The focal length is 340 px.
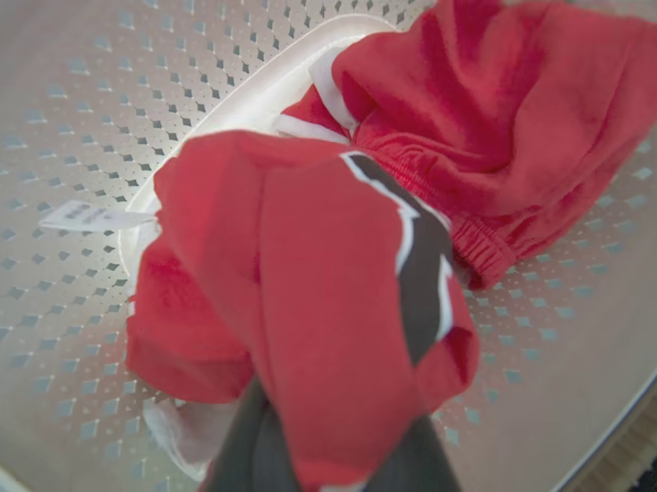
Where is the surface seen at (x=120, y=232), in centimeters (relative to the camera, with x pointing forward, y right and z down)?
(18.5, -11.7, -0.8)

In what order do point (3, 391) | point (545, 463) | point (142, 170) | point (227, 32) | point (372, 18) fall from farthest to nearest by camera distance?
1. point (372, 18)
2. point (142, 170)
3. point (227, 32)
4. point (545, 463)
5. point (3, 391)

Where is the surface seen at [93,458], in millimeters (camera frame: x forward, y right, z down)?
(121, -87, 79)

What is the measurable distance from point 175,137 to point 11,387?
13.3 cm

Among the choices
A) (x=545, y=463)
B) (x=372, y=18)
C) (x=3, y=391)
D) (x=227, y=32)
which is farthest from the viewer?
(x=372, y=18)

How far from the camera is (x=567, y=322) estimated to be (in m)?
0.17

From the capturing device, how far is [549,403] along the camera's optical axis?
0.14m

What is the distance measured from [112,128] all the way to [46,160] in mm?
29

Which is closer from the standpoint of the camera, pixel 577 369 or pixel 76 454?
pixel 76 454

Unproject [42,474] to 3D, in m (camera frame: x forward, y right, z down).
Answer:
(0.104, -0.093, 0.075)

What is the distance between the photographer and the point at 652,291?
141 millimetres

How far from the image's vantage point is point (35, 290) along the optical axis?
0.13 m

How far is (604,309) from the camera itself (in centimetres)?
15.5

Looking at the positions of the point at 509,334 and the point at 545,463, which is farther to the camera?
the point at 509,334

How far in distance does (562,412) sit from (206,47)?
224 mm

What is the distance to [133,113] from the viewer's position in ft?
0.48

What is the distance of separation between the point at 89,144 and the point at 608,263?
249 millimetres

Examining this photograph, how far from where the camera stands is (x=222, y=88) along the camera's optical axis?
182 mm

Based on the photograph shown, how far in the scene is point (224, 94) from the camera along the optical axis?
0.612ft

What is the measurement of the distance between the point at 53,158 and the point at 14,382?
86 millimetres

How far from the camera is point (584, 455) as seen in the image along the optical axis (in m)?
0.12

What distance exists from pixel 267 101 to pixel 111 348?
167mm

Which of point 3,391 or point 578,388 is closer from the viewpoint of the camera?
point 3,391
